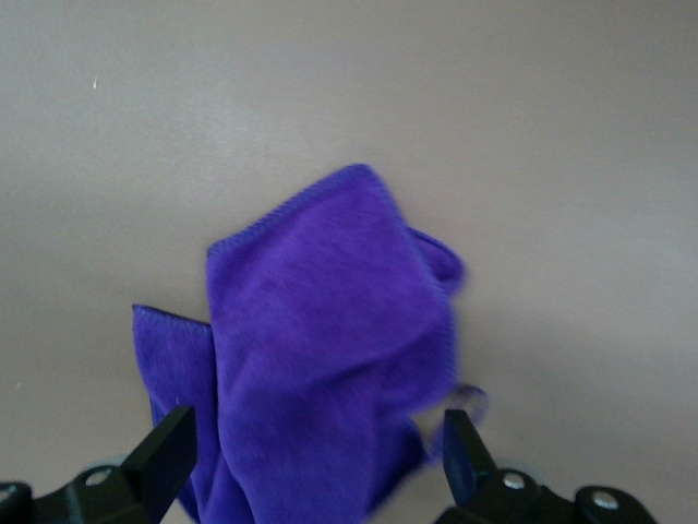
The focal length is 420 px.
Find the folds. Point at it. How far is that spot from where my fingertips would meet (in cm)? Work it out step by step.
Where the fingertips would meet: pixel (323, 417), depth: about 16.4 cm
Folds: pixel (328, 349), depth: about 20.2 cm
Ahead = object depth - fingertip depth = 20.2 - 16.4 = 3.8 cm
Right of the fingertips: about 0.0 cm
Down from the fingertips: about -1.9 cm
Total distance = sqrt(ahead^2 + right^2 + down^2) = sqrt(3.8^2 + 0.0^2 + (-1.9)^2) = 4.2 cm
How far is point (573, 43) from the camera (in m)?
0.21
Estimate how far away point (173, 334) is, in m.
0.21
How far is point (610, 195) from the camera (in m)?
0.21
